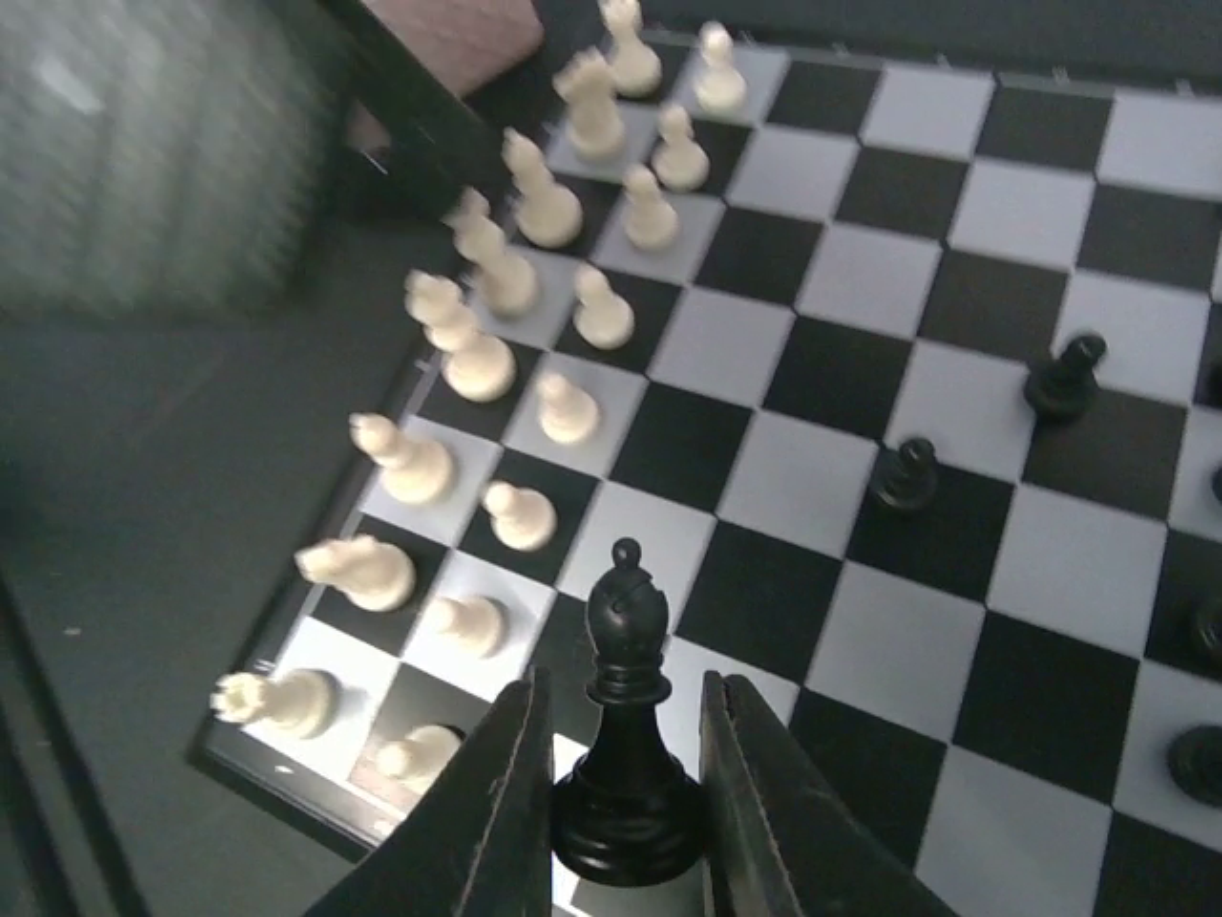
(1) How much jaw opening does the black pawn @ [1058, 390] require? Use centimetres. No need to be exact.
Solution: 2
